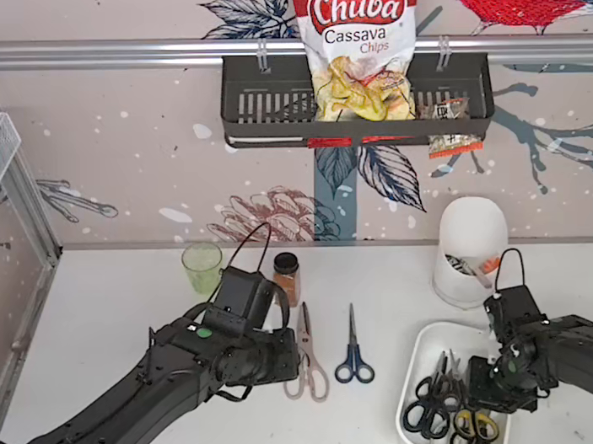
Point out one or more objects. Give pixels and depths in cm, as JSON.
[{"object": "blue handled scissors", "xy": [354, 367], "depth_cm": 103.7}, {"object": "red Chuba chips bag", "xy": [357, 15], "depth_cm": 82.4}, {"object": "small snack packet", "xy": [438, 145], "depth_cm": 91.0}]
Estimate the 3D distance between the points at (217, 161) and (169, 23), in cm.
26.9
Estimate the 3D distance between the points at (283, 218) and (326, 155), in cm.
16.6
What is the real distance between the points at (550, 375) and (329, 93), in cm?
49.6
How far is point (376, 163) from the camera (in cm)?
116.0
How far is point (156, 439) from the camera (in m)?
0.569
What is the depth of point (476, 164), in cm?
117.4
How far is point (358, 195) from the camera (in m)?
1.216
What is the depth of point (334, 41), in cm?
84.4
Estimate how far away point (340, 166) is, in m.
1.165
